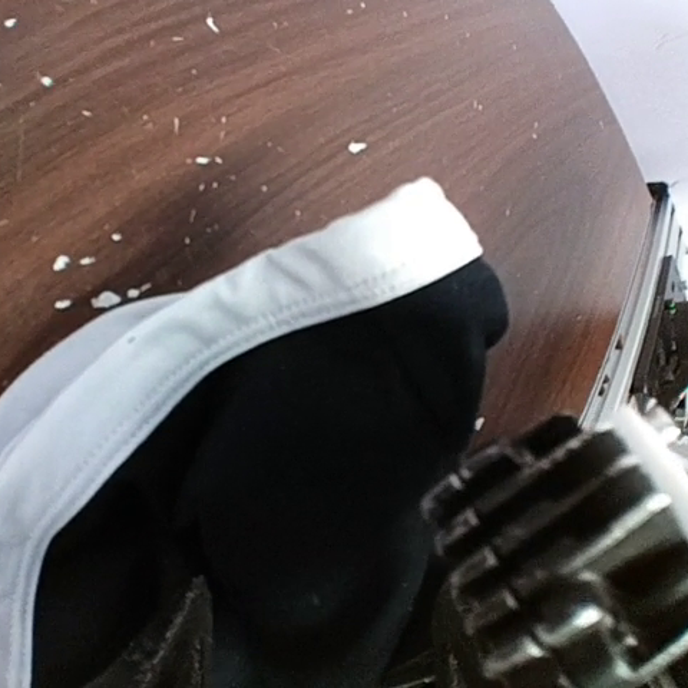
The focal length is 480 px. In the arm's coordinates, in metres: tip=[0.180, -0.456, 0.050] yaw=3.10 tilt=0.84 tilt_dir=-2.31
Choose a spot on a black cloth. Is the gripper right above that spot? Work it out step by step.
Black cloth: pixel (277, 486)
Spot straight below the gripper: (274, 579)
Offset right in the image ≈ 0.000 m
Offset up in the image ≈ 0.024 m
Image right, in the arm's axes = (cos(yaw), sin(yaw)) = (cos(3.10), sin(3.10)) = (-0.999, 0.042)
Image up, in the arm's axes = (-sin(yaw), cos(yaw)) = (-0.042, -0.999)
Move = offset right * image right + offset up * image up = 0.000 * (-0.999, 0.042) + 0.024 * (-0.042, -0.999) = (-0.001, -0.024) m
Target = tip + move = (0.180, -0.456) + (-0.001, -0.024) = (0.179, -0.480) m
Distance to move = sqrt((-0.001)^2 + (-0.024)^2) = 0.024 m
Lined up (within 0.02 m)? 0.024 >= 0.02, so no
